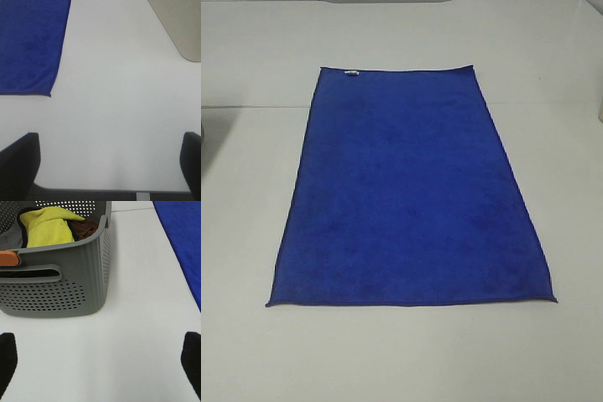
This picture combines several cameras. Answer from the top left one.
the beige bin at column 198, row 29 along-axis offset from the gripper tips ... 28.5 cm
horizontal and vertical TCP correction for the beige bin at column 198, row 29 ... right: 16.2 cm; up: 4.4 cm
